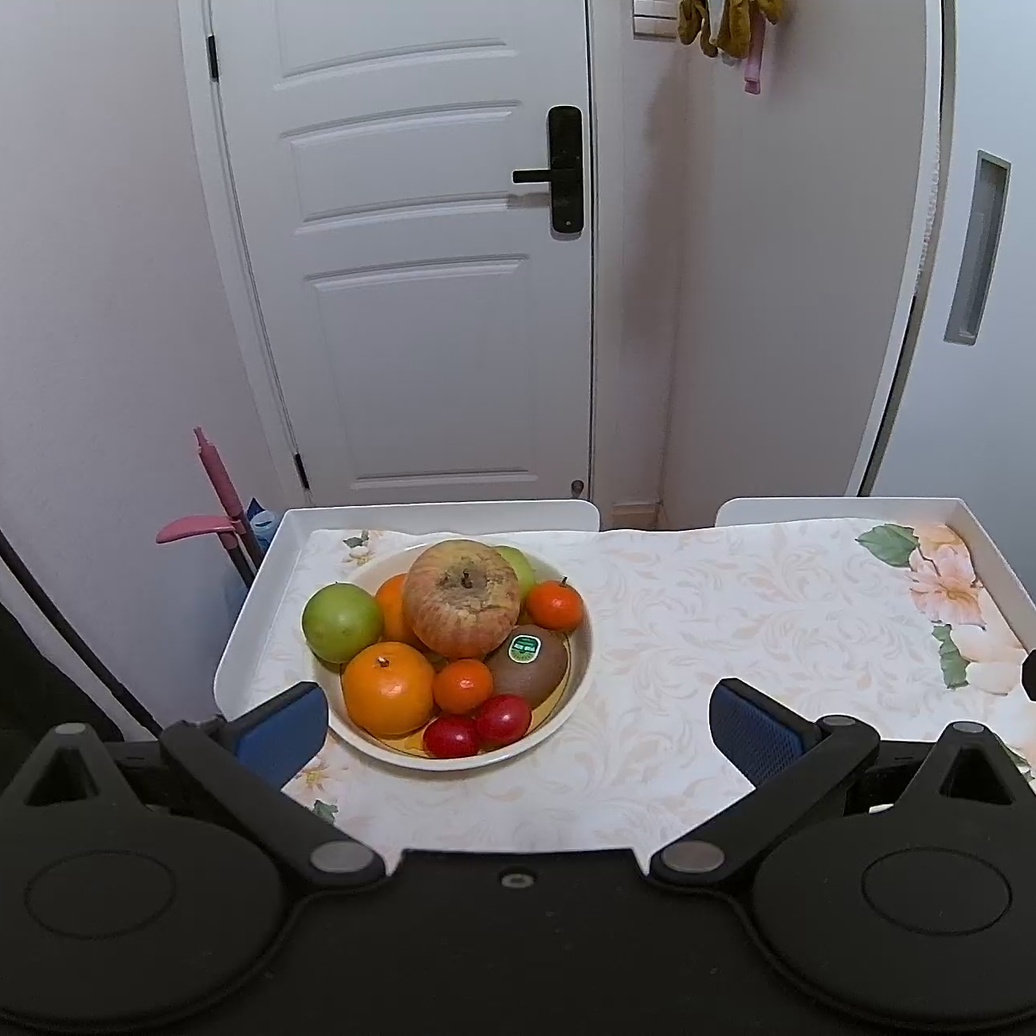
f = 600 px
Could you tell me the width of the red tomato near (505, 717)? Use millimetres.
34 mm
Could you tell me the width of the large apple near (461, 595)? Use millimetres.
70 mm
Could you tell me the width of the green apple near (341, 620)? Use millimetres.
53 mm
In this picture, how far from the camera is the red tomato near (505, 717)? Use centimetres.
33.6 cm
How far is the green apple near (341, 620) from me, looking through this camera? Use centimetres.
36.5 cm
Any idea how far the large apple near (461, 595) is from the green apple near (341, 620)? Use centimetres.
8.5 cm
